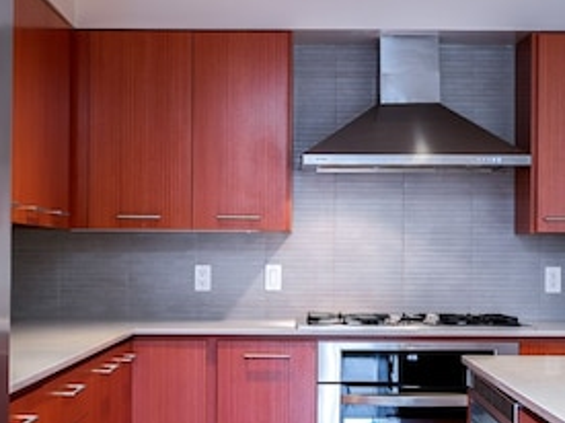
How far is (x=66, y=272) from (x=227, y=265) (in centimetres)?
72

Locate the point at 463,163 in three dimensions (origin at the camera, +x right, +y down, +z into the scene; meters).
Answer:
(0.73, -0.19, 3.53)

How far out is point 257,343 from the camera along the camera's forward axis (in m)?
3.38

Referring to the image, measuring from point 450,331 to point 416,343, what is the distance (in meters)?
0.14

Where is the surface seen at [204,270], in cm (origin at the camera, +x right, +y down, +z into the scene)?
(-35, 27, 395)

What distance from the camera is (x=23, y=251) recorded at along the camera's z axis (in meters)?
3.93

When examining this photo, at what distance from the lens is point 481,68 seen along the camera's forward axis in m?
4.01

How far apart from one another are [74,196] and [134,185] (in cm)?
25

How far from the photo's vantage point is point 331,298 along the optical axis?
13.0 feet

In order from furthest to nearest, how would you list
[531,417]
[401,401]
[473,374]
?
[401,401] → [473,374] → [531,417]

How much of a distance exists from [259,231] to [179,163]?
0.44m

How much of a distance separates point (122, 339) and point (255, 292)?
0.93 meters

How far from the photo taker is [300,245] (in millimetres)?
3970

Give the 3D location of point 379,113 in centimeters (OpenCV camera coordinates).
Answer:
(42, -42, 378)

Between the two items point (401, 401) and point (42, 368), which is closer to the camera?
point (42, 368)

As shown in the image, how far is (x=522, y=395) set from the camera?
5.99 feet

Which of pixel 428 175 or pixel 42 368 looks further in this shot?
pixel 428 175

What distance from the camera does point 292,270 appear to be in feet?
13.0

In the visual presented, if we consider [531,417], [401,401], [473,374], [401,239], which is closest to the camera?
[531,417]

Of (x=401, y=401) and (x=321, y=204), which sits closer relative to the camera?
(x=401, y=401)

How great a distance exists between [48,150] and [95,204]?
0.44m

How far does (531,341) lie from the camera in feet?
10.9

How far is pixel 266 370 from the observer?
11.0 ft
